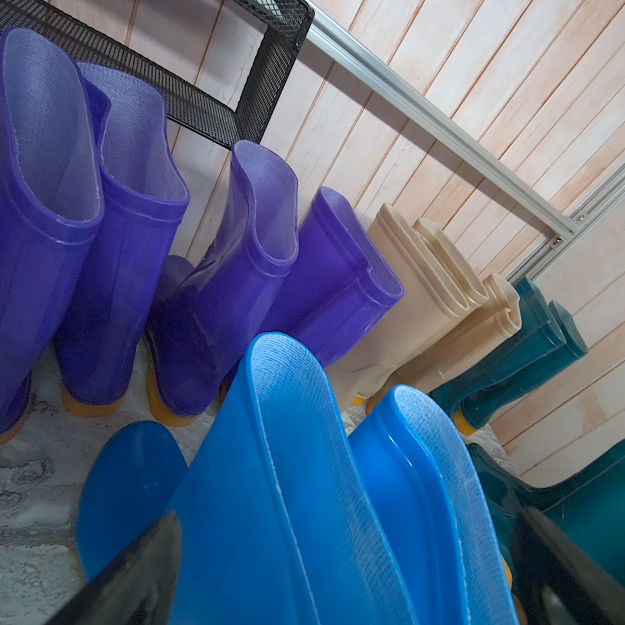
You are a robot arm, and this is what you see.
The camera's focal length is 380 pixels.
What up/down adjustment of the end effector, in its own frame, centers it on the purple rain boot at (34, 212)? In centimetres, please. The gripper's vertical error to the purple rain boot at (34, 212), expressed in its own frame, is 5 centimetres up.
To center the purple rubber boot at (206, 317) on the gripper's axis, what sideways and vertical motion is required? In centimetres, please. Shift 12 centimetres to the left and 6 centimetres down.
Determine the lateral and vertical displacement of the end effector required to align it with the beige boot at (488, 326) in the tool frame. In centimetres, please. To center the beige boot at (488, 326) on the tool axis, the gripper moves 18 centimetres to the right and 14 centimetres down.
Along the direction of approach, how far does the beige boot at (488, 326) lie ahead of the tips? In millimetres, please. Looks like 358 millimetres.
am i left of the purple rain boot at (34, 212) No
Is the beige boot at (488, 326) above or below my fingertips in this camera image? The beige boot at (488, 326) appears above the fingertips in the camera image.
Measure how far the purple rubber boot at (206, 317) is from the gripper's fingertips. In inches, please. The gap is 10 inches.
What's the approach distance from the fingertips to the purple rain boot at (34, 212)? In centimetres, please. Around 11 centimetres forward.
